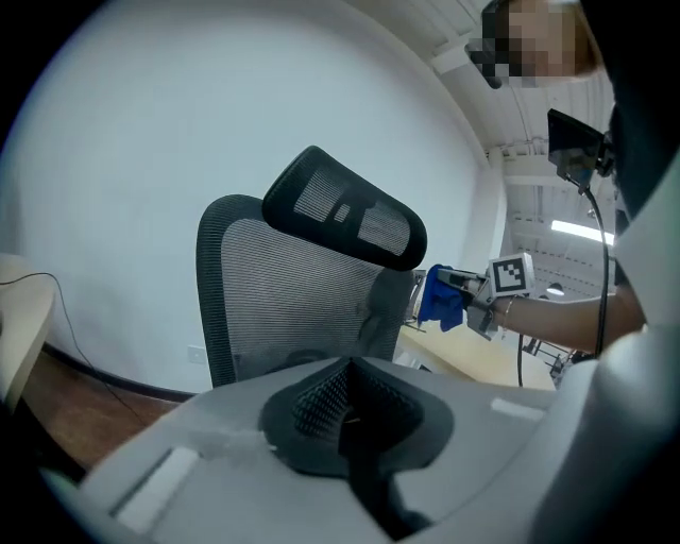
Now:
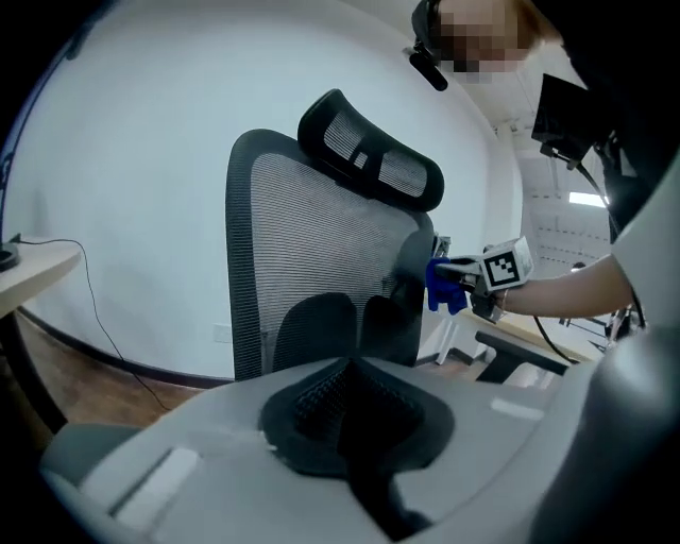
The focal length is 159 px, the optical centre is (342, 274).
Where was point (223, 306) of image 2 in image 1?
[197, 329]
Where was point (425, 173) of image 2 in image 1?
[408, 228]
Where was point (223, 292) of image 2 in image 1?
[196, 316]
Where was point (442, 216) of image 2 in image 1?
hidden
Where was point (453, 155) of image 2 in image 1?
[440, 179]
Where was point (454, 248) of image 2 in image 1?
hidden
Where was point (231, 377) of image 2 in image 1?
[206, 393]
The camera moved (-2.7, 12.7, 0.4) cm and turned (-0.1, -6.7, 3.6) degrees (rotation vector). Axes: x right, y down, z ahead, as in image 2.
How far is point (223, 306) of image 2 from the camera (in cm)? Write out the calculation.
Match in image 1: (197, 329)
Lens distortion: too large to triangulate
Depth ~ 55.8 cm
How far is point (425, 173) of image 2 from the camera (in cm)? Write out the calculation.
Match in image 1: (408, 228)
Lens distortion: too large to triangulate
Depth ~ 32.1 cm
